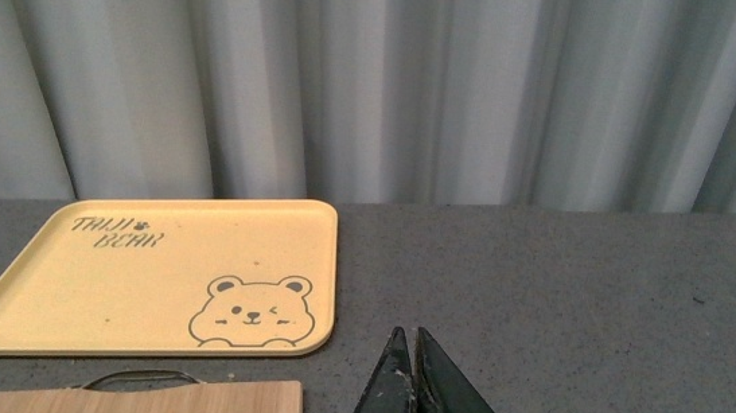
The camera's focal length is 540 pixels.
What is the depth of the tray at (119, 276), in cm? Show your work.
Actual size ≈ 31.0 cm
Edge pixels: (0, 277), (334, 277)
Size in the image = 334 - 0 = 334 px
Distance from the camera = focal length × actual size / size in the image = 540 × 31.0 / 334 = 50.1 cm
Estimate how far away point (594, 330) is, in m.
0.453
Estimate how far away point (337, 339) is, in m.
0.445
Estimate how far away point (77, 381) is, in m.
0.406
